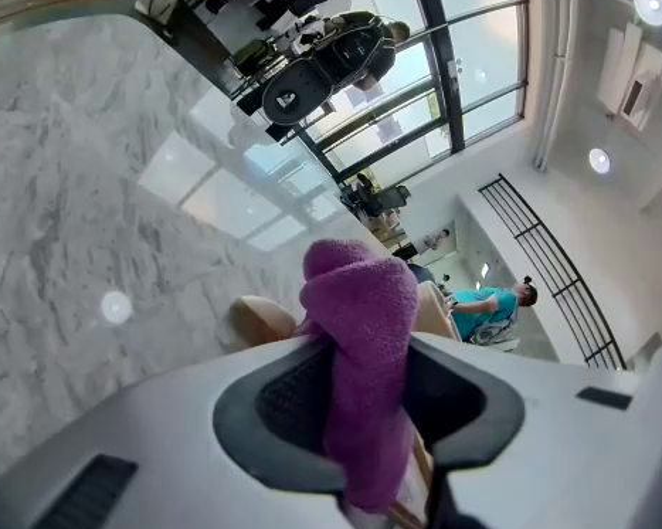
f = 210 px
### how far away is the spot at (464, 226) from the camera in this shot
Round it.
17 ft

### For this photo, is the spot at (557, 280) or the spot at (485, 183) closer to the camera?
the spot at (557, 280)

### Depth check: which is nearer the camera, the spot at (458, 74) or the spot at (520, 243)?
the spot at (458, 74)

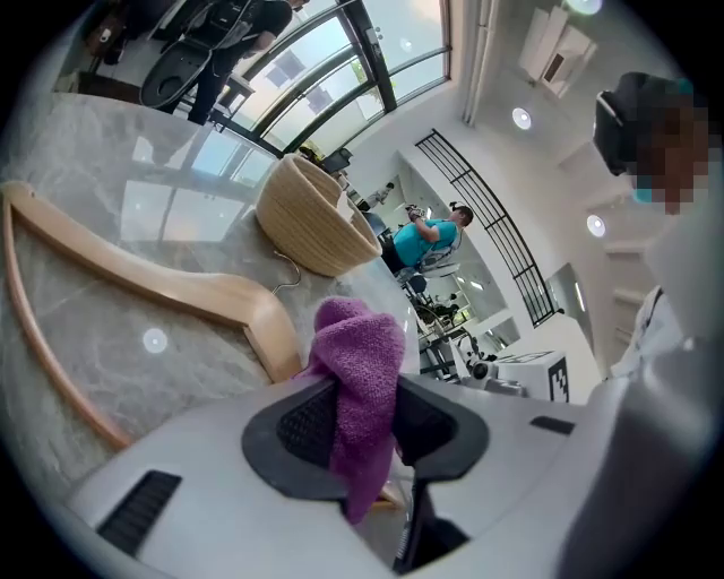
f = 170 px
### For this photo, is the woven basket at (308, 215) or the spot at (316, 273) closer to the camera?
the woven basket at (308, 215)

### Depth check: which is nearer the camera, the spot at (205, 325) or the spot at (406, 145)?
the spot at (205, 325)

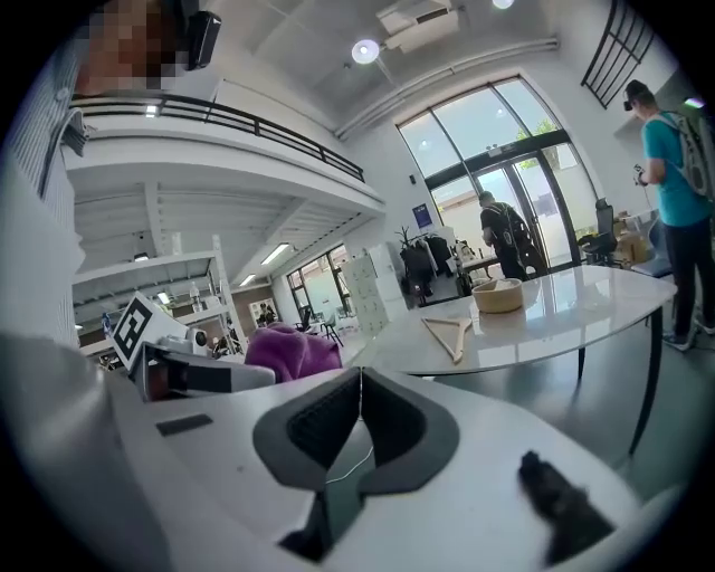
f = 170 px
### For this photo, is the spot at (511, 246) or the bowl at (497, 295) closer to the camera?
the bowl at (497, 295)

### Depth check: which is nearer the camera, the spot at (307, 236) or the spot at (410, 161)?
the spot at (410, 161)

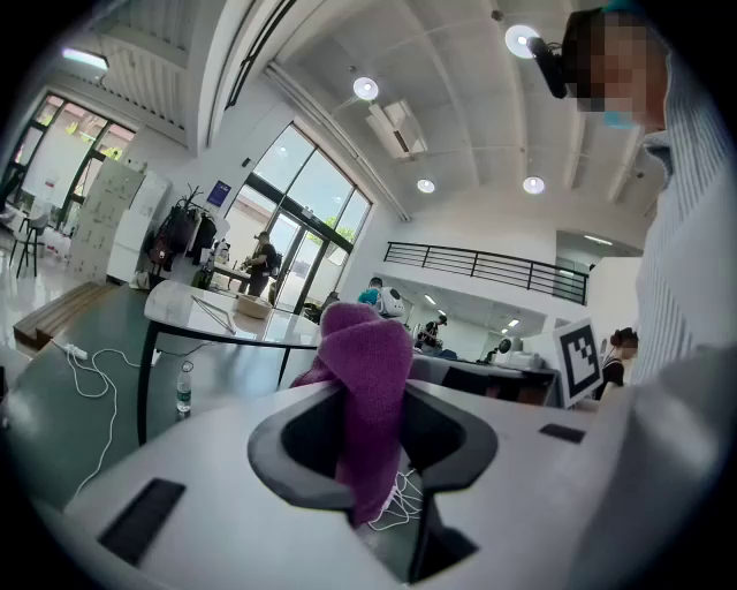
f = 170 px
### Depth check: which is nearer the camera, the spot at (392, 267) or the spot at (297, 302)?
the spot at (297, 302)

